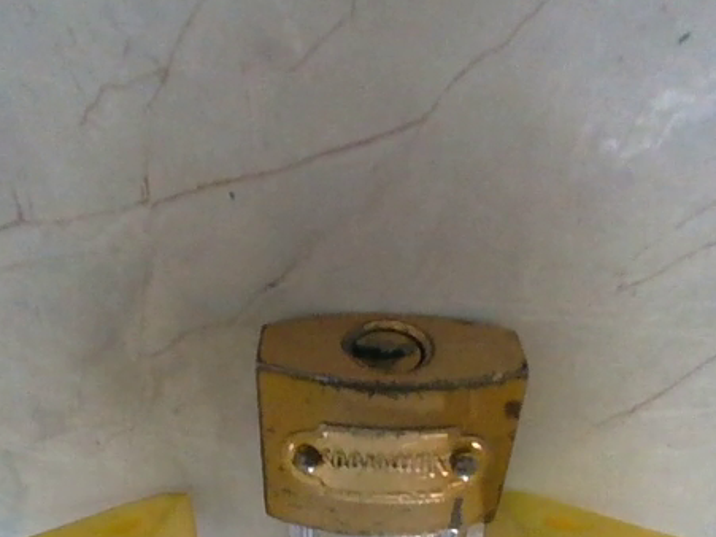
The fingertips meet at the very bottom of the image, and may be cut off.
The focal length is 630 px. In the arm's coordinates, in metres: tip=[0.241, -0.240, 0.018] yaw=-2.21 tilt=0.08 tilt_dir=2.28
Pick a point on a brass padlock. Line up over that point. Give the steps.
Brass padlock: at (388, 423)
Spot straight below the gripper: (339, 525)
Error right in the picture ≈ 0.005 m
Error up in the picture ≈ 0.030 m
Picture right, in the arm's axes = (cos(yaw), sin(yaw)) = (cos(-2.21), sin(-2.21)) = (-0.597, -0.803)
Picture up, in the arm's axes = (-sin(yaw), cos(yaw)) = (0.803, -0.597)
Move = error right · picture right + error up · picture up = 0.005 · (-0.597, -0.803) + 0.030 · (0.803, -0.597) = (0.021, -0.022) m
Goal = tip + move = (0.241, -0.240) + (0.021, -0.022) = (0.262, -0.262) m
Distance to move = √(0.021² + (-0.022)²) = 0.030 m
Already lined up (within 0.02 m)? 0.030 ≥ 0.02, so no
